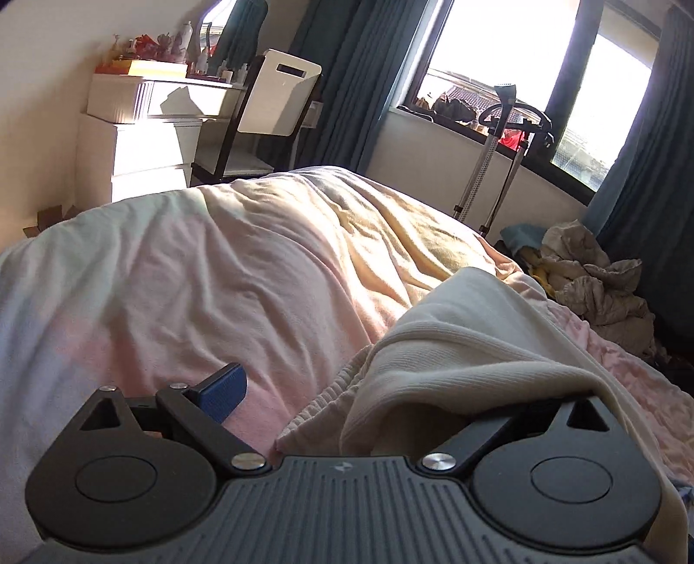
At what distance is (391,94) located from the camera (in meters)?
1.479

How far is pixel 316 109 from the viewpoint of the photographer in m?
1.544

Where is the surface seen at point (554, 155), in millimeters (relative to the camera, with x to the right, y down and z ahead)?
(1179, -752, 1417)

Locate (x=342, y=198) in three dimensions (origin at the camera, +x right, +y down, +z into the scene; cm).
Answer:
(-0.1, -12.9, 44.6)

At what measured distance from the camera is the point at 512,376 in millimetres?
86

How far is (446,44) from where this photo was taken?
1.457 metres

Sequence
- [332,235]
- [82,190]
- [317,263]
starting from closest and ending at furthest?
[317,263]
[332,235]
[82,190]

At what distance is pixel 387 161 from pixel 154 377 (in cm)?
174.3

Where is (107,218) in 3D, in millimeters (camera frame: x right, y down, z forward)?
(-215, -66, 234)

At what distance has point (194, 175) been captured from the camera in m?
1.238

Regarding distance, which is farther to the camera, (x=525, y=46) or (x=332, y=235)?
(x=525, y=46)

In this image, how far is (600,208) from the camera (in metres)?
1.184

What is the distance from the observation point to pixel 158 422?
8.3 cm

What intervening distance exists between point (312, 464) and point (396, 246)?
0.383 meters

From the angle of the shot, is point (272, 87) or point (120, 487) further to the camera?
point (272, 87)

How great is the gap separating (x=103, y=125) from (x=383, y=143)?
1391 millimetres

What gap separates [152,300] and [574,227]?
4.950 ft

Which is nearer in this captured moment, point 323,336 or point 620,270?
point 323,336

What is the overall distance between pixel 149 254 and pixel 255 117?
1069 millimetres

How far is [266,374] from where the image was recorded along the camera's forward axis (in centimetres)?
17.6

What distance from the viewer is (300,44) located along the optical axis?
1.514 metres

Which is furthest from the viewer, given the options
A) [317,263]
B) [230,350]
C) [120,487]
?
[317,263]

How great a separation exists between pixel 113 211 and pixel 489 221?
4.341 feet
